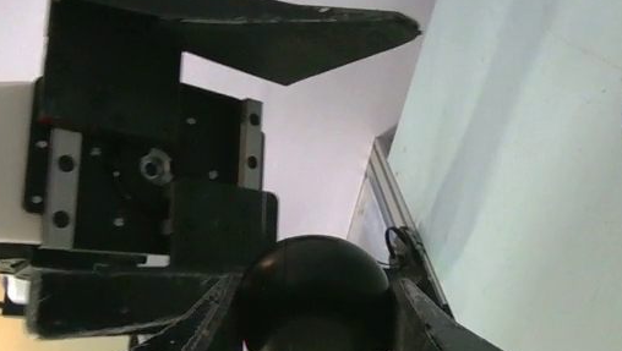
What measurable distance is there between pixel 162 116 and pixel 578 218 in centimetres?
32.6

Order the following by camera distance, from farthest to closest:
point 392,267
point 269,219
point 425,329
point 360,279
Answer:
1. point 392,267
2. point 269,219
3. point 360,279
4. point 425,329

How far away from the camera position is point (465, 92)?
59.5 centimetres

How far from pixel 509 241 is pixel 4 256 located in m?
0.411

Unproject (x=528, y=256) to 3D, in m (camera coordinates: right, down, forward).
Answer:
(0.190, 0.071, 0.450)

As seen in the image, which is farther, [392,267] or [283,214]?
[283,214]

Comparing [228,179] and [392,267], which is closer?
[228,179]

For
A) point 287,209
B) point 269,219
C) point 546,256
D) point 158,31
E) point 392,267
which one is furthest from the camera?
point 287,209

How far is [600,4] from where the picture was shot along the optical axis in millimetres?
396

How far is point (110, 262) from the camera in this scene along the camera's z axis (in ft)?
0.671

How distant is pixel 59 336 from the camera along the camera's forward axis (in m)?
0.163

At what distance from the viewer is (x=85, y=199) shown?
196 mm

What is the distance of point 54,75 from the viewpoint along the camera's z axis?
18.5 cm

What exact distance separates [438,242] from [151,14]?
49.9 centimetres

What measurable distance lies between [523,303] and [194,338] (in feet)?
1.374

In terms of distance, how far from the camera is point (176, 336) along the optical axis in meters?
0.094

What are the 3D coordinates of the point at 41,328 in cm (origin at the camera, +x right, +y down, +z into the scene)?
(-8.3, 4.7, 15.9)

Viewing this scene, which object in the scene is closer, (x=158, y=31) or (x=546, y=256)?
(x=158, y=31)

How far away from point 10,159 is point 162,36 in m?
0.070

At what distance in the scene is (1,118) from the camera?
18.8 centimetres

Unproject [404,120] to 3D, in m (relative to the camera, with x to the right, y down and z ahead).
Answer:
(0.135, -0.078, 0.769)

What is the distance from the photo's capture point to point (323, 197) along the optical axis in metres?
0.956

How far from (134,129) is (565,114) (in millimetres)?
353
